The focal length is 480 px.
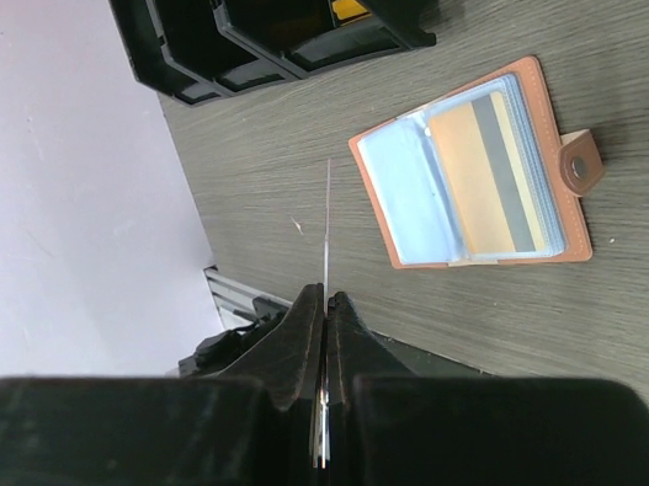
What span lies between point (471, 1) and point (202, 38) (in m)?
0.24

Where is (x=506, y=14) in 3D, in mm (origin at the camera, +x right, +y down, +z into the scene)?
(88, -110, 228)

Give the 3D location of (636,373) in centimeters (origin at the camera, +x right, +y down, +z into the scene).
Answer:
(15.9, 6.7, 24.1)

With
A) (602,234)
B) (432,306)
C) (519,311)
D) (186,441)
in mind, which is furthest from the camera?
(432,306)

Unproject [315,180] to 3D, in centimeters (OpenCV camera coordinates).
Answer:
(-0.8, -5.6, 42.8)

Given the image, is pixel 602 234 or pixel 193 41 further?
pixel 193 41

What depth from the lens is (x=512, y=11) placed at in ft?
0.74

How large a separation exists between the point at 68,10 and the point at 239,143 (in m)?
0.39

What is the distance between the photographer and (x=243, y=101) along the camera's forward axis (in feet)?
1.60

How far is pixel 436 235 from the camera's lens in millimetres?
312

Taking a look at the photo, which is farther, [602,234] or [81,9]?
[81,9]

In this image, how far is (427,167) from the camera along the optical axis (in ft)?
0.96

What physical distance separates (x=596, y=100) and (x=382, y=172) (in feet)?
0.49

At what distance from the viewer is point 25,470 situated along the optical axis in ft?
0.10

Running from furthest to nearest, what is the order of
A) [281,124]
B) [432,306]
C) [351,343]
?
[281,124] → [432,306] → [351,343]

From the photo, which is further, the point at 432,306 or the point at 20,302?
the point at 20,302

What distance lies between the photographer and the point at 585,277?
0.24m

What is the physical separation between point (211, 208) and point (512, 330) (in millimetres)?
498

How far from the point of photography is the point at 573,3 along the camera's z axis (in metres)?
0.20

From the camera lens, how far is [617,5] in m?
0.19

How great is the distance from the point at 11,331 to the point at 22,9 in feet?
1.49

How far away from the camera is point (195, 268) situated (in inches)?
32.70

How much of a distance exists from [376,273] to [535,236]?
0.564 ft
